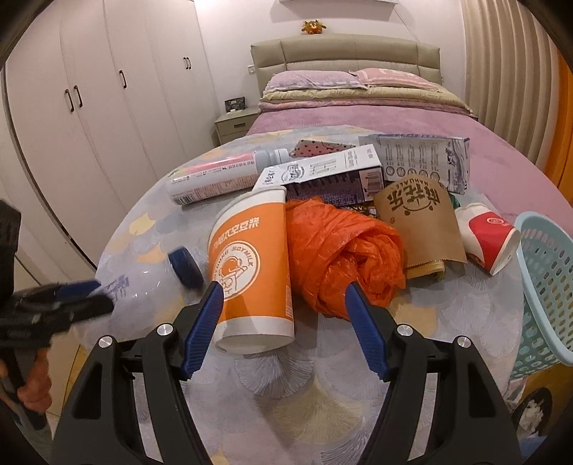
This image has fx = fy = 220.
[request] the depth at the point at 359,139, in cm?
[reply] ~23.7cm
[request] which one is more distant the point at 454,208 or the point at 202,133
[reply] the point at 202,133
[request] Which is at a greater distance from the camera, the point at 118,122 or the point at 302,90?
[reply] the point at 302,90
